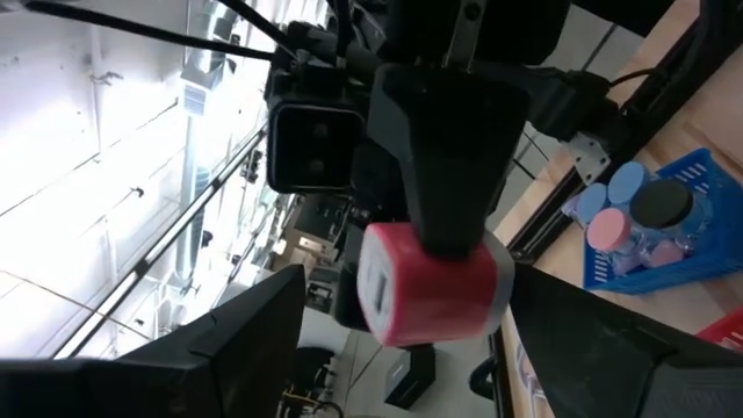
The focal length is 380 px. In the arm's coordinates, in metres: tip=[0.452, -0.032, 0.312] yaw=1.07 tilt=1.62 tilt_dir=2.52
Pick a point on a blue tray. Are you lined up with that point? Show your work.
Blue tray: at (715, 260)
Spot straight below the gripper: (409, 278)
Gap right in the picture ≈ 0.047 m
Gap up in the picture ≈ 0.198 m
Picture right, in the arm's axes = (cos(yaw), sin(yaw)) = (cos(1.07), sin(1.07)) = (0.480, 0.877)
Picture up, in the arm's axes = (-sin(yaw), cos(yaw)) = (-0.877, 0.480)
Move = gap right × picture right + gap up × picture up = 0.047 × (0.480, 0.877) + 0.198 × (-0.877, 0.480) = (-0.151, 0.136) m
New position = tip + move = (0.452, -0.032) + (-0.151, 0.136) = (0.301, 0.104) m
Length of the move = √((-0.151)² + 0.136²) = 0.203 m
Lined up (within 0.02 m)? 0.203 ≥ 0.02, so no
